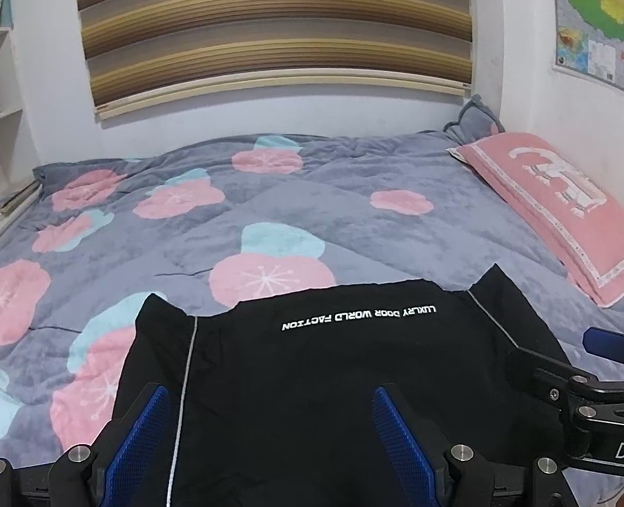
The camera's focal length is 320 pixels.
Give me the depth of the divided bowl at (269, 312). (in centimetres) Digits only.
Not in the image
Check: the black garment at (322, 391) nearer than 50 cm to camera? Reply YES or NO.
YES
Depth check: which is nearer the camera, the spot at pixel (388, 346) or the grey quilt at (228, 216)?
spot at pixel (388, 346)
